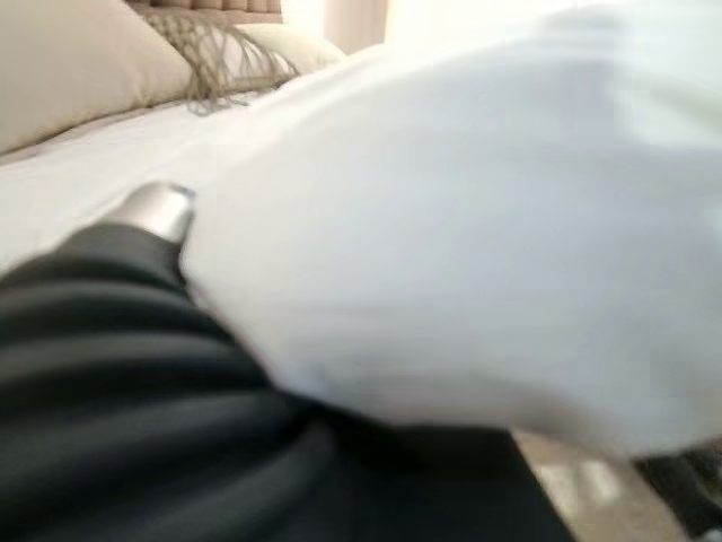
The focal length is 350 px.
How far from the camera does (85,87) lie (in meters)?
0.62

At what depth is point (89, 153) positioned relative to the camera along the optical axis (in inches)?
20.00

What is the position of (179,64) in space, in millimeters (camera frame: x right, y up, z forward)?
(-360, 417, 830)

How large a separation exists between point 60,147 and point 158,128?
0.15m

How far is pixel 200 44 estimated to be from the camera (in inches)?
35.09

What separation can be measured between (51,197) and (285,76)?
34.20 inches

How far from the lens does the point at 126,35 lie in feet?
2.49

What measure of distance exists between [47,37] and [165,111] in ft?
0.65

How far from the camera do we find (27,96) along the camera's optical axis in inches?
21.25

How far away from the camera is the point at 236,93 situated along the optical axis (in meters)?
0.92

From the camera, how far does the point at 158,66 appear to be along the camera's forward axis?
30.68 inches

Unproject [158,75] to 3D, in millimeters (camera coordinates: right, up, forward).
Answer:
(-379, 366, 771)

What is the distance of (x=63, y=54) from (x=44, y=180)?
1.087 feet

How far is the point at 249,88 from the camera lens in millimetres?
966

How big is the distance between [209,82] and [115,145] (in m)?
0.41

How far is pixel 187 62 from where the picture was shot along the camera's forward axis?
33.79 inches

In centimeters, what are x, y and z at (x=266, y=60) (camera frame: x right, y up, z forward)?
(-20.2, 53.7, 103.8)
